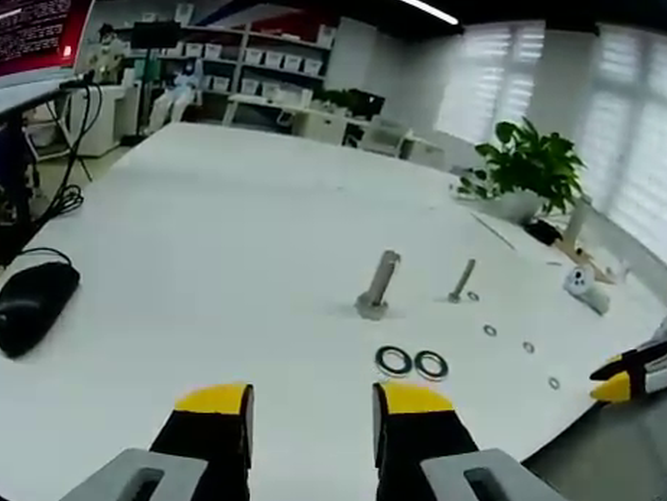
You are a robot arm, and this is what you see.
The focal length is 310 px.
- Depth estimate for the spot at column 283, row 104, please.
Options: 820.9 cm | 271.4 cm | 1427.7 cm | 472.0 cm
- 271.4 cm
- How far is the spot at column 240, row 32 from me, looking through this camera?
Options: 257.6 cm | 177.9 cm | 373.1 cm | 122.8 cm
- 373.1 cm
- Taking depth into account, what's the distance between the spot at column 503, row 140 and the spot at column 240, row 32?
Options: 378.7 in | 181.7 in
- 181.7 in
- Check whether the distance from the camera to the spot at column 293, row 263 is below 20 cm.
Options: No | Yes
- No
